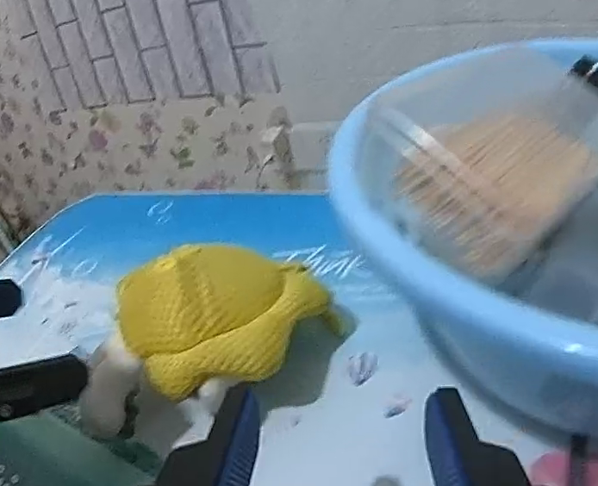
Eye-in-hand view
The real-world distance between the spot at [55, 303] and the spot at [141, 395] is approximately 13.9 centimetres.
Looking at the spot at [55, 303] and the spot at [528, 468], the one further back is the spot at [55, 303].
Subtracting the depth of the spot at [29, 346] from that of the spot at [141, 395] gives -6.1 centimetres.
